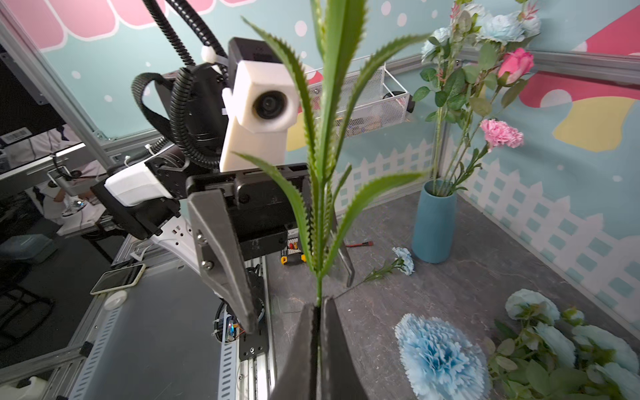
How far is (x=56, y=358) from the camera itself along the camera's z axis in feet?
1.963

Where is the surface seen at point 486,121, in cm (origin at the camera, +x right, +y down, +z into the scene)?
(32.3, -12.7, 42.1)

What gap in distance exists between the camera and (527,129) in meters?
0.570

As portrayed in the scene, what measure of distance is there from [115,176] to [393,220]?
72.9cm

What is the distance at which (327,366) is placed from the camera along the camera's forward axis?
63 mm

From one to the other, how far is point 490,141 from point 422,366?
0.397 metres

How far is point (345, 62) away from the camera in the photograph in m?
0.066

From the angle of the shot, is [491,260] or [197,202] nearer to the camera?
[197,202]

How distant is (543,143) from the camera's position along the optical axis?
0.544 meters

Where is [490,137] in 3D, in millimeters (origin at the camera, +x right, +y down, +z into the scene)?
(323, -97, 410)

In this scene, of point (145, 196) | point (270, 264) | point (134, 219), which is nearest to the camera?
point (145, 196)

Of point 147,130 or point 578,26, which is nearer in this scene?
point 578,26

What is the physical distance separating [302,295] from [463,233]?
51.4 cm

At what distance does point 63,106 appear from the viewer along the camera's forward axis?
0.496 meters

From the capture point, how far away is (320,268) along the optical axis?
3.83 inches

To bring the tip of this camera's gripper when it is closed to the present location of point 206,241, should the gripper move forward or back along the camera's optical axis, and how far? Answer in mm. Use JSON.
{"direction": "forward", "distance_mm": 56}

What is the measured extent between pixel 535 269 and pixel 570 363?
229mm

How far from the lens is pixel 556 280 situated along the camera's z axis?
54.0 centimetres

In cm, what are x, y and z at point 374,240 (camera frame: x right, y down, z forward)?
(19.1, 13.9, 72.1)

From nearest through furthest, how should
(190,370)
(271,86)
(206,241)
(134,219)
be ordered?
(271,86) < (206,241) < (134,219) < (190,370)

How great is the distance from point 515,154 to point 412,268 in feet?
1.340

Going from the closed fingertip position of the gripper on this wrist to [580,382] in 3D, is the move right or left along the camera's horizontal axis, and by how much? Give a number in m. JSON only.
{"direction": "right", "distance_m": 0.424}

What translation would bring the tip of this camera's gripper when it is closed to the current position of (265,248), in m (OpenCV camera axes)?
(-0.040, -0.009, 0.086)

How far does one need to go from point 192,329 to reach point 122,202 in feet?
1.282

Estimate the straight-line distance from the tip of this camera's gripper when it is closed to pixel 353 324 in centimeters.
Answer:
52.5

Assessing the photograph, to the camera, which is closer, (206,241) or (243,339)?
(206,241)

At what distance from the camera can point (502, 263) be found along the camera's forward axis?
1.943 feet
